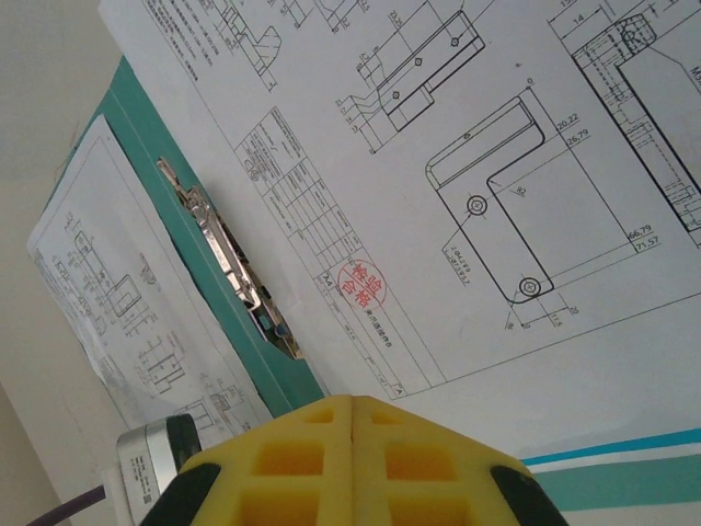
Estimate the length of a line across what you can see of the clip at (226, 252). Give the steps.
Actual size ≈ 11.3 cm
Edges: (186, 189), (293, 359)
Apparent size = √((293 - 186)² + (359 - 189)²) = 201 px
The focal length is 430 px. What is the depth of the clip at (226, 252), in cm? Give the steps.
Distance from the camera = focal length × actual size / apparent size = 430 × 11.3 / 201 = 24.2 cm
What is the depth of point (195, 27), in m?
0.209
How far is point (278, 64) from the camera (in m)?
0.189
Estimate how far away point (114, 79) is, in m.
0.258
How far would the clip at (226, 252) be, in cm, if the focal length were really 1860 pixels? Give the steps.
Distance from the camera = focal length × actual size / apparent size = 1860 × 11.3 / 201 = 104.6 cm
